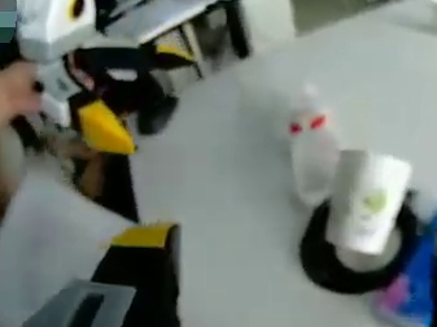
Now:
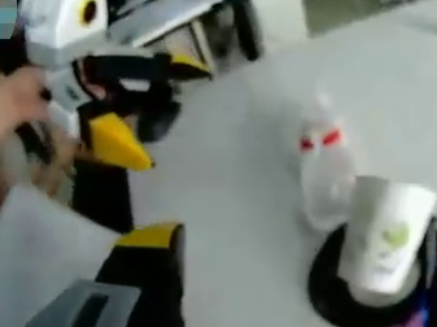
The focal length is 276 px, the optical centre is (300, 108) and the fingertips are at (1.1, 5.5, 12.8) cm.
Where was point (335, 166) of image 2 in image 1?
[322, 147]
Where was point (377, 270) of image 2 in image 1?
[360, 232]
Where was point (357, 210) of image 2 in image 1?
[340, 181]
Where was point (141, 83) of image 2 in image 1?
[128, 73]
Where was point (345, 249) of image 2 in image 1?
[331, 217]
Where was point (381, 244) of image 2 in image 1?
[362, 208]
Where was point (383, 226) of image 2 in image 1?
[363, 193]
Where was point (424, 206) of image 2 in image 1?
[401, 176]
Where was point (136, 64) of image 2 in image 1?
[123, 54]
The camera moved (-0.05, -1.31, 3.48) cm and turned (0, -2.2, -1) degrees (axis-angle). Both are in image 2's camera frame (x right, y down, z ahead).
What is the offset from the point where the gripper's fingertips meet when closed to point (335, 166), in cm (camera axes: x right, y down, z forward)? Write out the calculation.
Match in image 1: (322, 147)
Lens distortion: too large to triangulate
Depth by eye ≈ 25.6 cm
Right of the camera = (x − centre x) × depth / focal length = (335 − 300) × 25.6 / 276 = 3.2 cm
Down from the camera = (y − centre y) × depth / focal length = (166 − 108) × 25.6 / 276 = 5.4 cm
Offset = (right, down, depth) − fingertips = (3.2, 5.4, 25.6) − (1.1, 5.5, 12.8) = (2.1, -0.1, 12.8) cm
Would the fingertips close on that exact spot? no
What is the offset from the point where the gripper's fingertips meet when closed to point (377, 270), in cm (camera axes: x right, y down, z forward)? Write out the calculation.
Match in image 1: (360, 232)
Lens distortion: too large to triangulate
Depth by eye ≈ 16.2 cm
Right of the camera ≈ 5.3 cm
Down from the camera ≈ 11.2 cm
Offset = (right, down, depth) − fingertips = (5.3, 11.2, 16.2) − (1.1, 5.5, 12.8) = (4.2, 5.7, 3.4) cm
Would the fingertips close on that exact spot? no
